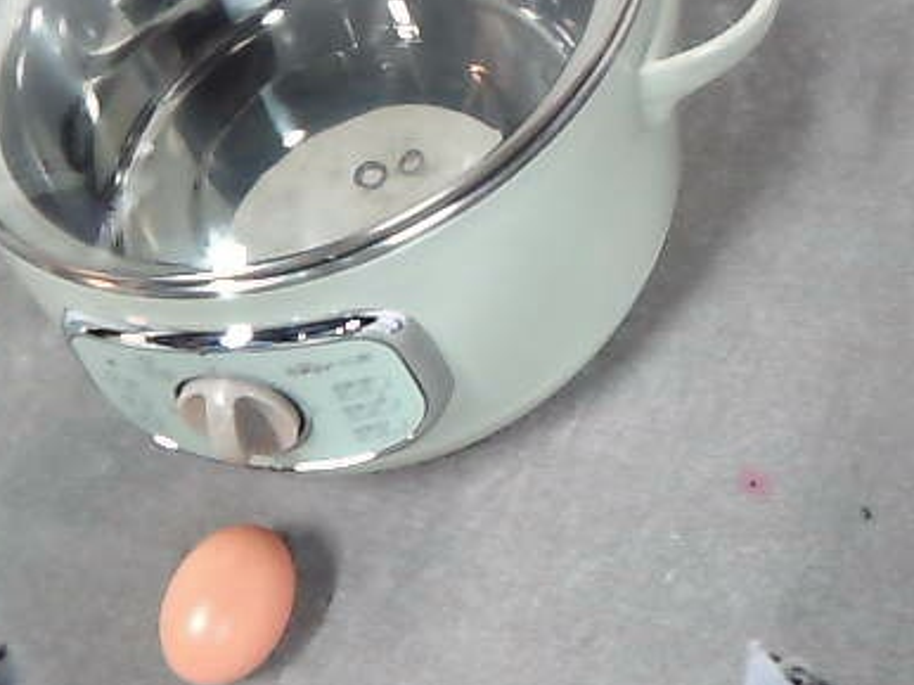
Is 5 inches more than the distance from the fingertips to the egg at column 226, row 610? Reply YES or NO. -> NO
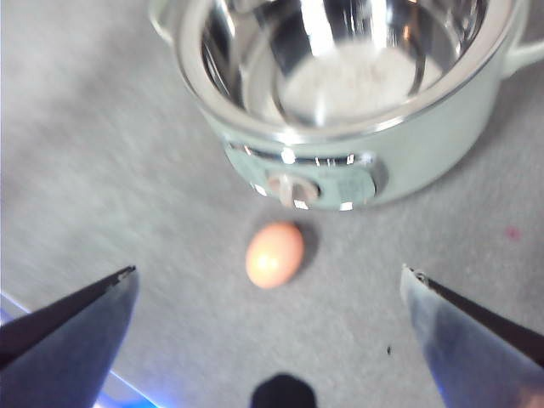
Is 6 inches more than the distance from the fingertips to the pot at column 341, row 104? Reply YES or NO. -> NO
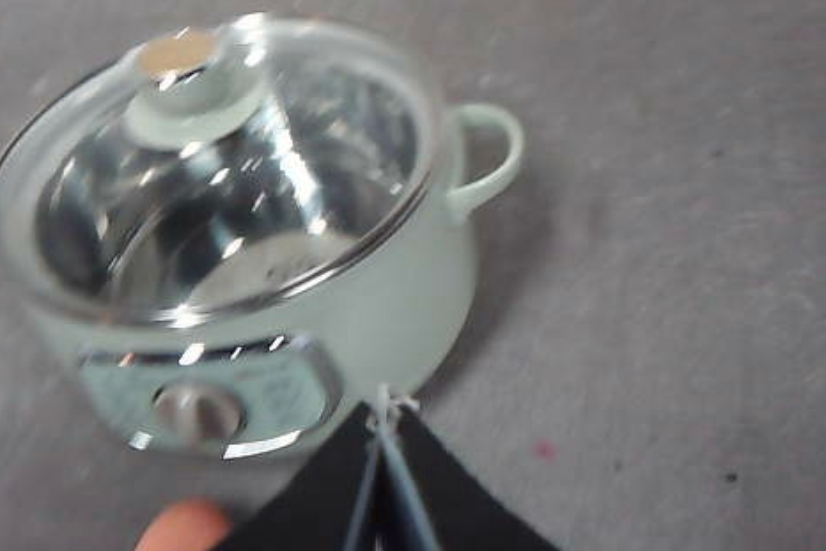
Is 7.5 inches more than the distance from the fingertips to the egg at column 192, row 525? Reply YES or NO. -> NO
